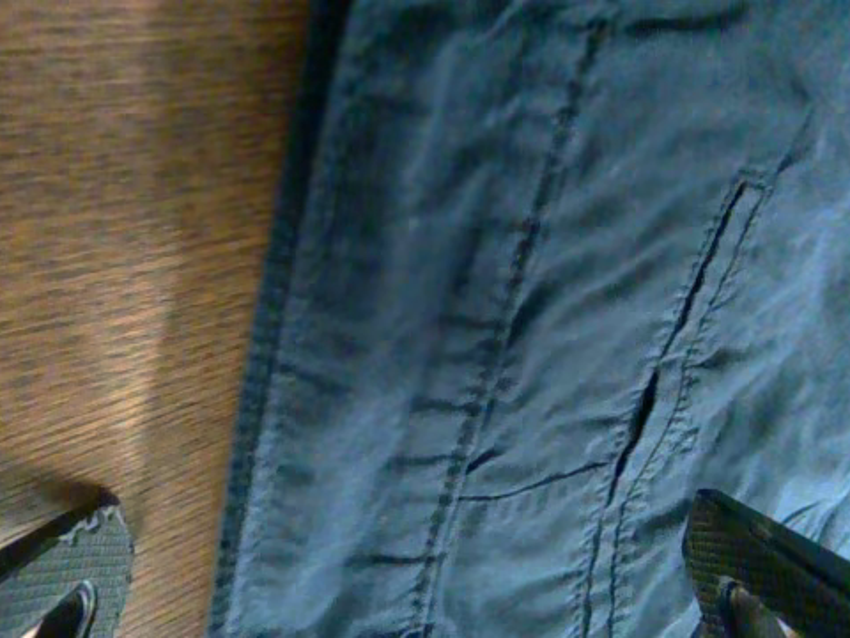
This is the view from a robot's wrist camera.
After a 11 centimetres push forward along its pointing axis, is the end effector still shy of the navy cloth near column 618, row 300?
No.

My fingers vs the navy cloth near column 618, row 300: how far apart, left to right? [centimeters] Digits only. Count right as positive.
5.3

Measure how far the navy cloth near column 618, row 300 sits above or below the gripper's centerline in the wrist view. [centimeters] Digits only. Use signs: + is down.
-1.3

